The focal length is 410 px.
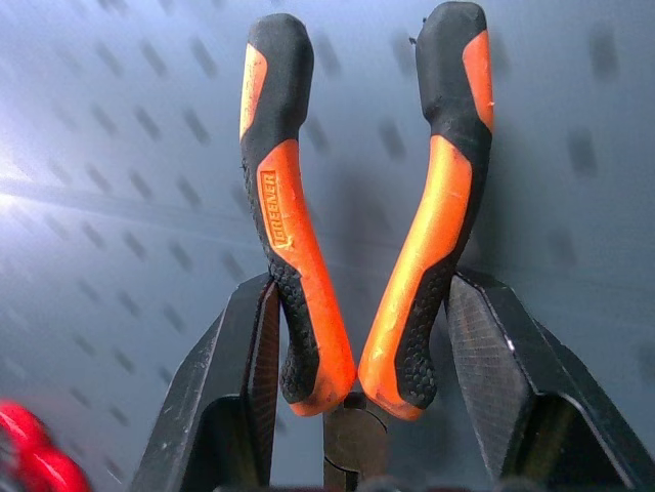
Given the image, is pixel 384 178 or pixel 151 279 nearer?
pixel 384 178

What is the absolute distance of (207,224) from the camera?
13.9 centimetres

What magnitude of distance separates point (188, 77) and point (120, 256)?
0.07 metres

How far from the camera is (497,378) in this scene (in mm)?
70

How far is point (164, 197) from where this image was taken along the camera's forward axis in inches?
5.63

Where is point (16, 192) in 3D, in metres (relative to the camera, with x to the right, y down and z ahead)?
(-0.131, -0.024, 0.168)

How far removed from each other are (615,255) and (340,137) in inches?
3.05

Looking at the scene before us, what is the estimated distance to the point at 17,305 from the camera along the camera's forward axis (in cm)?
17.7

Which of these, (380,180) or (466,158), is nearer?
(466,158)

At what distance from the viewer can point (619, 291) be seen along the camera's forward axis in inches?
3.93

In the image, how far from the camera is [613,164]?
0.313ft

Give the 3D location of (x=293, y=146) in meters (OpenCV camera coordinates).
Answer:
(-0.007, -0.022, 0.088)

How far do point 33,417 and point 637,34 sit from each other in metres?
0.26

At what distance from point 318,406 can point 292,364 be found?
11mm

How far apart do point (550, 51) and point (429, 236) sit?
0.06 m

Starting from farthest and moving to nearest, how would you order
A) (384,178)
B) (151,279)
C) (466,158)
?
(151,279), (384,178), (466,158)

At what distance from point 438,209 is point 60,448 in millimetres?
202

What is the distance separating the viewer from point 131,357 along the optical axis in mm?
158

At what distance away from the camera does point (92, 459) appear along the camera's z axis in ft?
0.58

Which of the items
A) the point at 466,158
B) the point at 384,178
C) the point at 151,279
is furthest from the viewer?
the point at 151,279

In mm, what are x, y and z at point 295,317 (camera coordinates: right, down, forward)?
(-6, 15, 88)

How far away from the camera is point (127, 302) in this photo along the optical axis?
155 millimetres

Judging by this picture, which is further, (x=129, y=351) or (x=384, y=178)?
(x=129, y=351)
